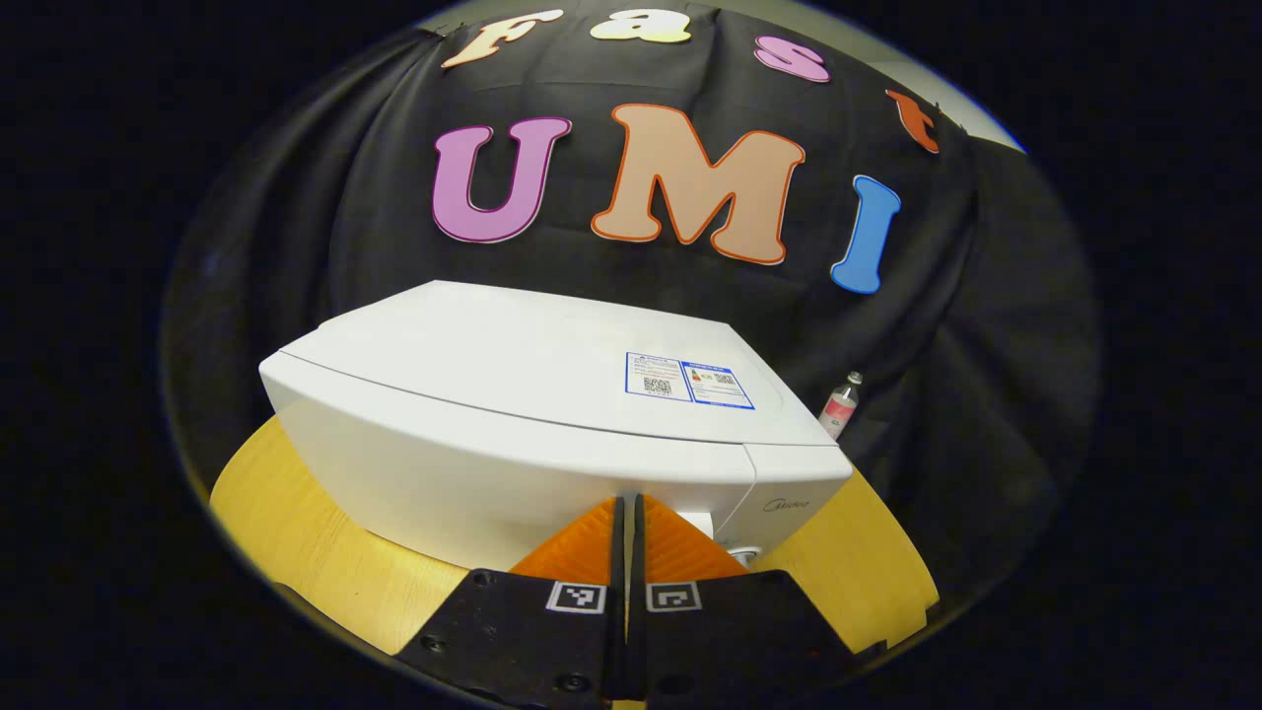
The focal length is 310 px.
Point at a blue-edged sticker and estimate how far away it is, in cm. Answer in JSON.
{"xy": [695, 380], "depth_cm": 20.1}
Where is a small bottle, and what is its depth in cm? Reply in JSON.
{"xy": [841, 403], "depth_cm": 45.6}
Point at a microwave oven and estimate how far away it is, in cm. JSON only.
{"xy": [532, 413], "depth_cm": 13.8}
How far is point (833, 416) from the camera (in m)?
0.468
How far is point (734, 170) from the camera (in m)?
0.423
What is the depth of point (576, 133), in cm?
40.7
